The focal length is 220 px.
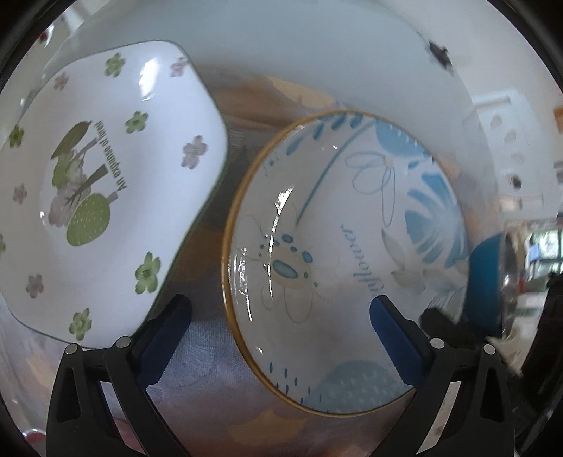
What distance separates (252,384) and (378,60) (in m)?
0.325

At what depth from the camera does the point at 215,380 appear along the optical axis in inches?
3.91

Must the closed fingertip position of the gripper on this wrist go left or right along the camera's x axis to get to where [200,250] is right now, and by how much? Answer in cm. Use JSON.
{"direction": "left", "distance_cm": 4.0}

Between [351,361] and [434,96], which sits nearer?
[351,361]

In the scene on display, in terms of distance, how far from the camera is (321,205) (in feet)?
0.418

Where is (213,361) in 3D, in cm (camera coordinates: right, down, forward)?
(-3.6, 7.0, 10.1)

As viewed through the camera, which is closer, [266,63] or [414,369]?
[414,369]

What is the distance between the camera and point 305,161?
0.413 ft

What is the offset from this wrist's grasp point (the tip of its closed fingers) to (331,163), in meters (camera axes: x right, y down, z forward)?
(0.034, -0.080, 0.002)

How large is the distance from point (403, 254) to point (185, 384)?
0.171m

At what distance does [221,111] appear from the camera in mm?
116

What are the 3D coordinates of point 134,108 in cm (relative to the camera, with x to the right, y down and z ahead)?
(-9.2, -8.0, 9.8)

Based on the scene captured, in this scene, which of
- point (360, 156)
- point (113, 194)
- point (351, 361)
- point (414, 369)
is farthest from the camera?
point (360, 156)

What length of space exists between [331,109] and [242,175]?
0.088m

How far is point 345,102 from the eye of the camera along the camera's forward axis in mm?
143

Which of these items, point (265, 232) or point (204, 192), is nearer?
point (204, 192)

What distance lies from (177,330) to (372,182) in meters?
0.150

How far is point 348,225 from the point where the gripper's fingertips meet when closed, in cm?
5.9

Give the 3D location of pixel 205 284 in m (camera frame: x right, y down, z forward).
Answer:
(-0.038, 0.026, 0.105)

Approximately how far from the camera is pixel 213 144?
88 millimetres

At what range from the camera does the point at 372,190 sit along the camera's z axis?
140 mm

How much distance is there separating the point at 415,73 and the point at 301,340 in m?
0.350

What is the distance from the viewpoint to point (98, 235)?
0.090 meters

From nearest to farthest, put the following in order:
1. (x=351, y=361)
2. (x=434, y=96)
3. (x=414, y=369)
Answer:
(x=414, y=369)
(x=351, y=361)
(x=434, y=96)

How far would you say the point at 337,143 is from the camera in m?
0.130

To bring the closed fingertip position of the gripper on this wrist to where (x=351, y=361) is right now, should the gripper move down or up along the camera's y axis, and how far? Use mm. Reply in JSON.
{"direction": "down", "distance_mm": 48}

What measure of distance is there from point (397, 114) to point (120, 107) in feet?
0.759
